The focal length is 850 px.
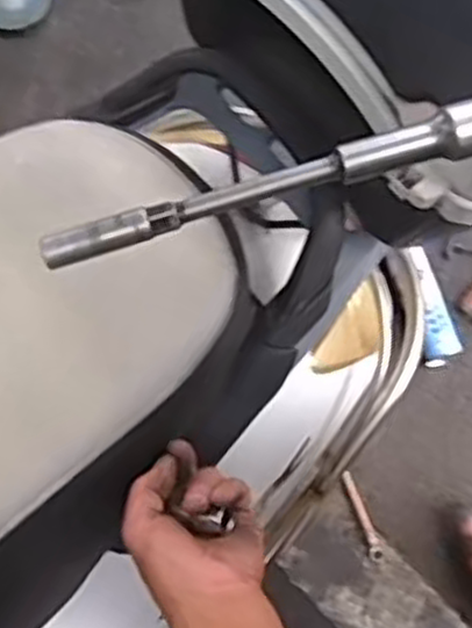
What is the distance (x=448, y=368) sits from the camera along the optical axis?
139.0 cm

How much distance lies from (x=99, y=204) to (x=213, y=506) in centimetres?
22.4

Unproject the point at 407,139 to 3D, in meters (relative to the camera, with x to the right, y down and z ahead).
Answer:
(0.070, -0.071, 0.354)

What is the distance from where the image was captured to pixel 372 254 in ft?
2.271

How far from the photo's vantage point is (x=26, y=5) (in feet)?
4.977

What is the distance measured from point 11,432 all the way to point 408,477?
918mm

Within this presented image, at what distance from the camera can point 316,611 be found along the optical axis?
1266 mm

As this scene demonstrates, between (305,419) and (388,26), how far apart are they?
1.338ft

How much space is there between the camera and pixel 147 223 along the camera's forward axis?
0.356 metres

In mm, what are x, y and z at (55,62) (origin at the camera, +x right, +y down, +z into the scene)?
(-323, -448, 1534)

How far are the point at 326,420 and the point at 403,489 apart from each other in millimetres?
554

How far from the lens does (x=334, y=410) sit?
2.723 ft

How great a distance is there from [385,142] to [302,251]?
0.335 metres

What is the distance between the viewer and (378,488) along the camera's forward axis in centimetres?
130.9

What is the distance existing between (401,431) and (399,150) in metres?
1.064

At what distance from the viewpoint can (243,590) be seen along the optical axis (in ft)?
1.648

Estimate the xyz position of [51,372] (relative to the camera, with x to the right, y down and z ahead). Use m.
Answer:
(-0.121, 0.039, 0.556)

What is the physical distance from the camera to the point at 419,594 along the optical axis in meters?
1.288
